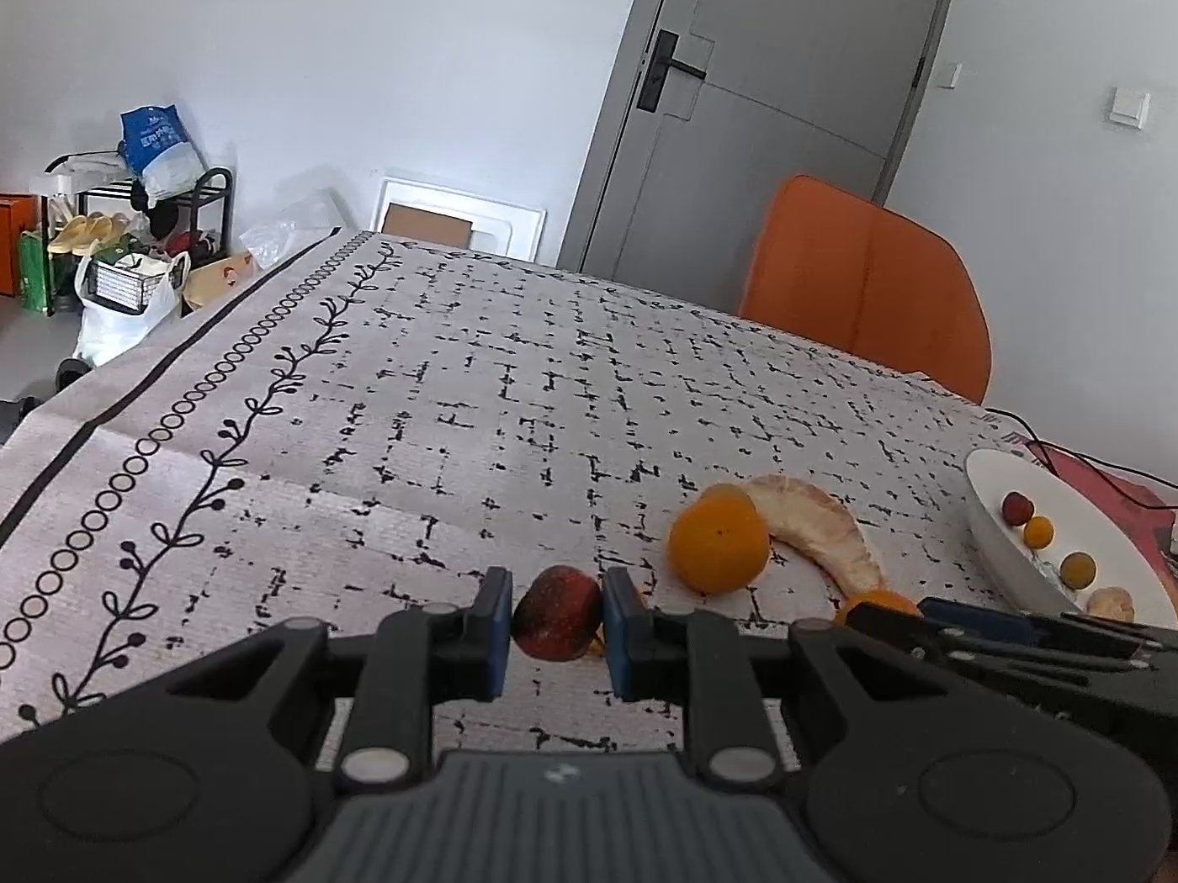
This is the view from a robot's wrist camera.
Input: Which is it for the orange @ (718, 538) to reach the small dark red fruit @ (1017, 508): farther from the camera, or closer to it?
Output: farther
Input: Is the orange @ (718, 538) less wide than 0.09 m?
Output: yes
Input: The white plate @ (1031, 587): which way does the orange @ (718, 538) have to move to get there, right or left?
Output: right
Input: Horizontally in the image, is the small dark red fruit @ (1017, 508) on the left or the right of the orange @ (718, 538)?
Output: right
